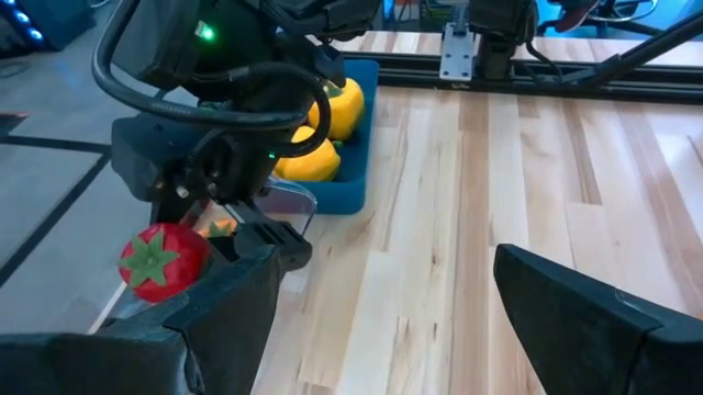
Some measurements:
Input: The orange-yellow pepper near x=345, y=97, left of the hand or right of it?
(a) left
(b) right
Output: a
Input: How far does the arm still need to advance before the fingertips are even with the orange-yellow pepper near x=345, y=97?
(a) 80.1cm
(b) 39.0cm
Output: b
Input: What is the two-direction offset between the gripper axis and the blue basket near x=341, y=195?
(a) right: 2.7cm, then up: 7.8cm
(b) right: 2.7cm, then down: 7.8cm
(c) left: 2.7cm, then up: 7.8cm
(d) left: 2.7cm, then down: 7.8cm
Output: d
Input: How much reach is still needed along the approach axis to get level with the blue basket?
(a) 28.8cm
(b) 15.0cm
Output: a
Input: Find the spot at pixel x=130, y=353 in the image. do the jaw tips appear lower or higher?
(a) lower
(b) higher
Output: b
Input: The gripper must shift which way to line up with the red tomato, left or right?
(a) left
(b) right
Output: a
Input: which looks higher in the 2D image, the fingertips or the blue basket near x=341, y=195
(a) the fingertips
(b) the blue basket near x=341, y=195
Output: b
